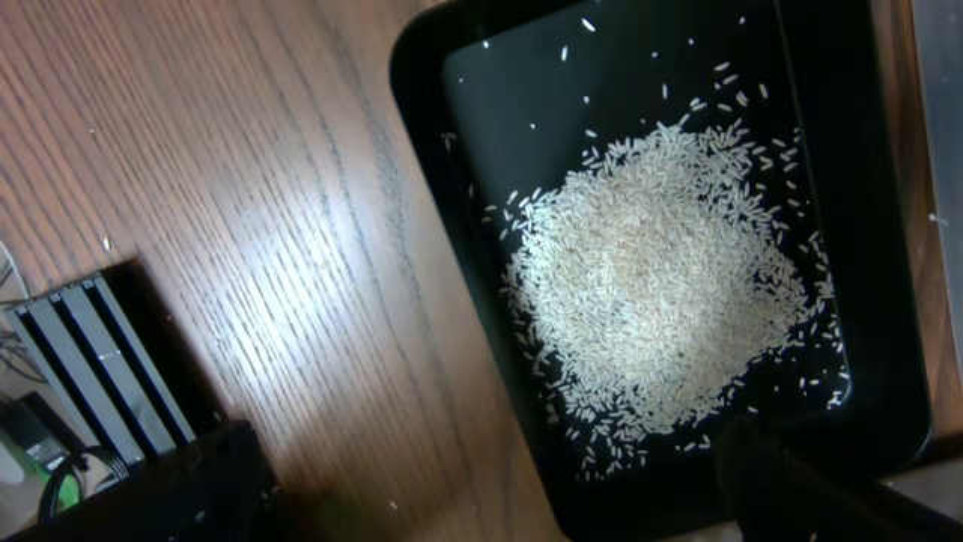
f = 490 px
Before approaching the shallow black rectangular bin near x=801, y=42, the arm must first move 0.144 m right and 0.069 m up.
Ignoring sideways offset, the shallow black rectangular bin near x=801, y=42 is ahead of the fingertips along the gripper's axis by 0.174 m.
